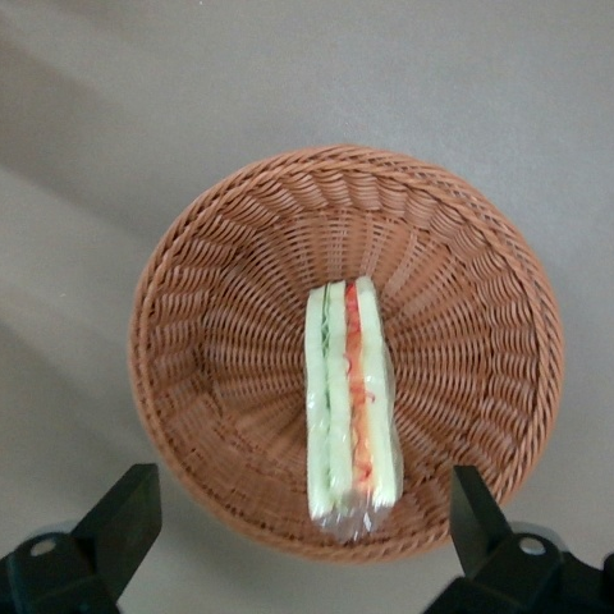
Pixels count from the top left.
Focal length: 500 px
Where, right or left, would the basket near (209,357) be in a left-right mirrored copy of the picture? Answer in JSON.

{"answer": "right"}

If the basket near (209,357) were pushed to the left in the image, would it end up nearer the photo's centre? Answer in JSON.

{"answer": "no"}

